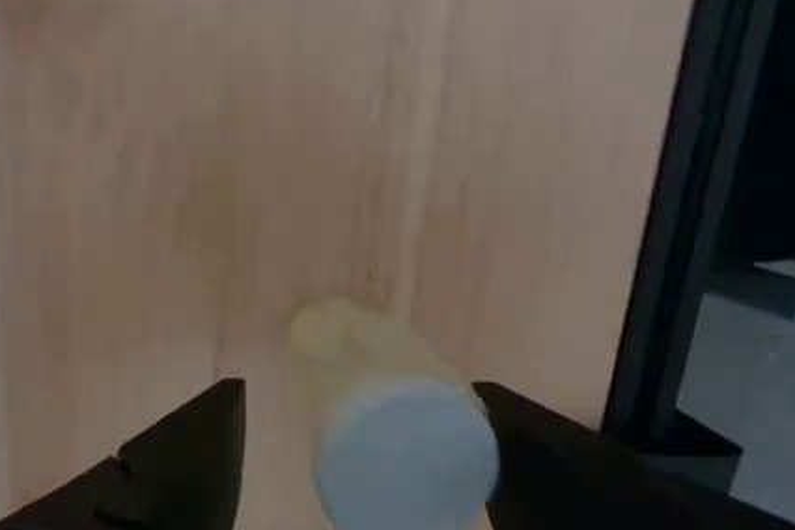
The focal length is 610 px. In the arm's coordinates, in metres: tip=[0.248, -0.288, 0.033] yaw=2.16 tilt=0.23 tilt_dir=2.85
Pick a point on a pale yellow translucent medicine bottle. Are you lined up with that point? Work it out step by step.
Pale yellow translucent medicine bottle: pixel (407, 460)
Where the gripper would land: (366, 411)
Gap right in the picture ≈ -0.001 m
Gap up in the picture ≈ 0.002 m
Picture right, in the arm's axes = (cos(yaw), sin(yaw)) = (cos(2.16), sin(2.16)) = (-0.556, 0.831)
Picture up, in the arm's axes = (-sin(yaw), cos(yaw)) = (-0.831, -0.556)
Move = gap right × picture right + gap up × picture up = -0.001 × (-0.556, 0.831) + 0.002 × (-0.831, -0.556) = (-0.001, -0.002) m
Target = tip + move = (0.248, -0.288) + (-0.001, -0.002) = (0.247, -0.290) m
Length of the move = √((-0.001)² + (-0.002)²) = 0.002 m
Lined up (within 0.02 m)? 0.002 < 0.02, so yes
